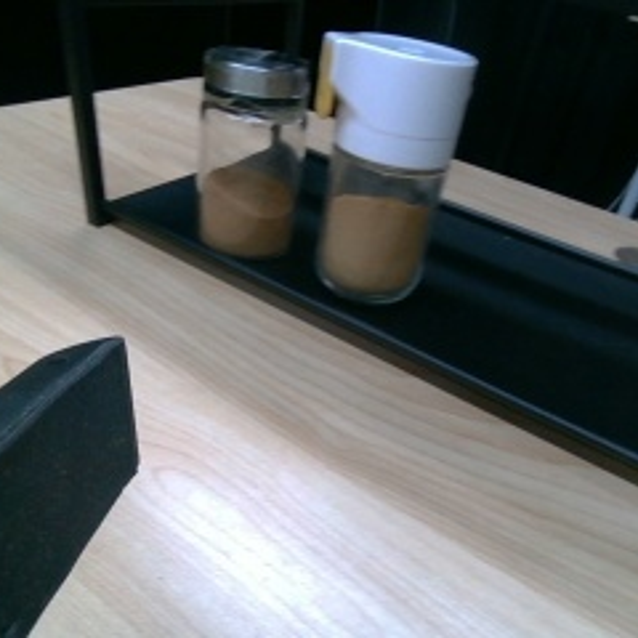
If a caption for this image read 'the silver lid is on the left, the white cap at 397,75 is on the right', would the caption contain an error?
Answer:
No
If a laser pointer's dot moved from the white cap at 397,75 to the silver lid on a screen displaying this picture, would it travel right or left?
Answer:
Left
